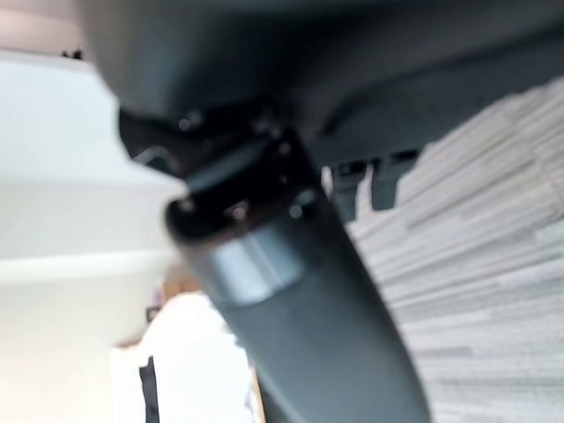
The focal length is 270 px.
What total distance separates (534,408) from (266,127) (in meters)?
0.715

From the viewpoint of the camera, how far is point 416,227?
2.163 ft

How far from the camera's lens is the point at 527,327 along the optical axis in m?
0.480

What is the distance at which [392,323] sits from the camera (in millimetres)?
69

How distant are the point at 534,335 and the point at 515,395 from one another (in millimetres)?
128

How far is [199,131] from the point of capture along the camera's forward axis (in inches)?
2.46

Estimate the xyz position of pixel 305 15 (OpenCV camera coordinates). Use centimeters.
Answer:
(0.5, -3.9, 5.1)

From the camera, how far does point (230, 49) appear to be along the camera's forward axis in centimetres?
5.1

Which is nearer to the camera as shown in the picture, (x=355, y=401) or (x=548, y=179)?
(x=355, y=401)

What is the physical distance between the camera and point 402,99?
2.65 inches

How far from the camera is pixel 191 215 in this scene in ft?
0.202

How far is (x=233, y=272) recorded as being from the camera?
0.054 metres

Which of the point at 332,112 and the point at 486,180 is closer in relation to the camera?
the point at 332,112

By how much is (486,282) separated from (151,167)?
2.171ft

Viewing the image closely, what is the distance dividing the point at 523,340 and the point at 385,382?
2.049 ft

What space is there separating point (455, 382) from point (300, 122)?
0.752 meters

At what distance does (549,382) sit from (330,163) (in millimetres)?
651

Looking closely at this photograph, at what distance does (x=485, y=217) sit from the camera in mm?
534

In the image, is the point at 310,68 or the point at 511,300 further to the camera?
the point at 511,300

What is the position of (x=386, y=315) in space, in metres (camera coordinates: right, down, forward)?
(0.027, 0.024, 0.068)

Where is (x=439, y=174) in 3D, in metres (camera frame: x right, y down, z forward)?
(0.361, -0.104, 0.609)
